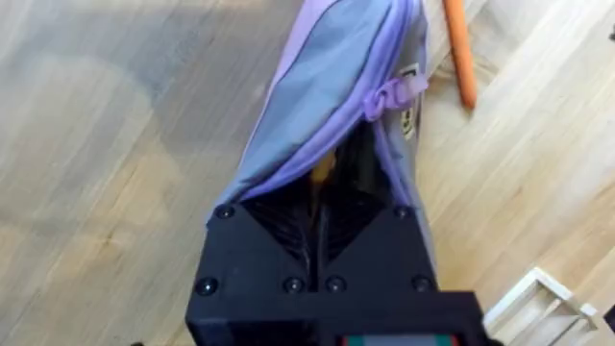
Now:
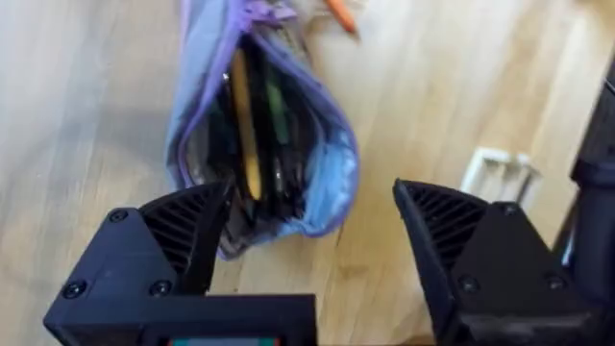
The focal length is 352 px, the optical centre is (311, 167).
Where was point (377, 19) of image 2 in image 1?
[498, 102]
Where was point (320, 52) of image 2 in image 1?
[424, 119]
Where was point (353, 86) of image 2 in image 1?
[441, 166]
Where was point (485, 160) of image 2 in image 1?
[538, 283]
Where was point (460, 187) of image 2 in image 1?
[500, 298]
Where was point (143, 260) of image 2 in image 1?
on the gripper
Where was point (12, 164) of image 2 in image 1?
[25, 142]
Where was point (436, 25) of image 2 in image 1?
[555, 127]
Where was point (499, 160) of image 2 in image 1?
[557, 291]
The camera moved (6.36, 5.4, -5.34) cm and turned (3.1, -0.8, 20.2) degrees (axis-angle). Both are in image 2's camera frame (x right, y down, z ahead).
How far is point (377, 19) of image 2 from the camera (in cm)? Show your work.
Match in image 1: (498, 102)
Lens distortion: small
Without the rotation = (498, 102) rotated by (-3.1, 0.8, -20.2) degrees = (471, 60)
Disparity in x = 471 - 377 = 94 px
Pixels from centre = 471 - 311 = 160 px
Depth = (focal length * move right - pixels from centre * move ahead) / disparity = (352 * 6.36 - 160 * (-5.34)) / 94 = (2238.72 - (-854.4)) / 94 = 3093.12 / 94 = 32.9 cm
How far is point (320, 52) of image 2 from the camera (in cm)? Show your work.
Match in image 1: (424, 119)
Lens distortion: small
Without the rotation = (424, 119) rotated by (-3.1, 0.8, -20.2) degrees = (408, 101)
Disparity in x = 408 - 320 = 88 px
Pixels from centre = 408 - 311 = 97 px
Depth = (focal length * move right - pixels from centre * move ahead) / disparity = (352 * 6.36 - 97 * (-5.34)) / 88 = (2238.72 - (-517.98)) / 88 = 2756.7 / 88 = 31.3 cm
